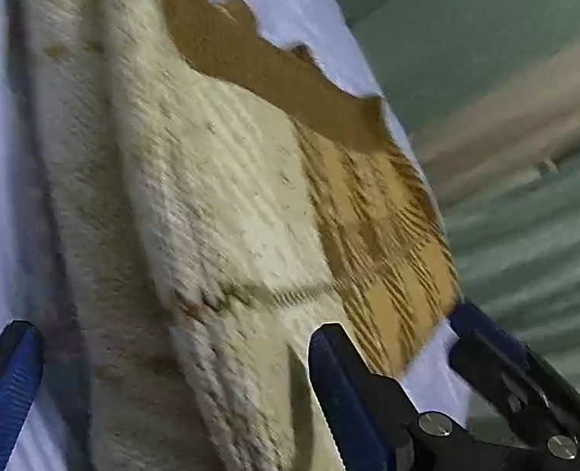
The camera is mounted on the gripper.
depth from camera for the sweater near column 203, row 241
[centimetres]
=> Looks like 9.3 centimetres.
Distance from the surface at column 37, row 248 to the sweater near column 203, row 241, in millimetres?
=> 40 millimetres or so.
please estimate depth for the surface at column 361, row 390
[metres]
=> I'd estimate 0.093 metres.
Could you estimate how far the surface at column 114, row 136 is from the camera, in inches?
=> Close to 3.8 inches.
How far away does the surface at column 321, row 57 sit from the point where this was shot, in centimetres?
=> 41.4 centimetres, roughly.
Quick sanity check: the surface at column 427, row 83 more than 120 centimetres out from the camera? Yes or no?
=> yes
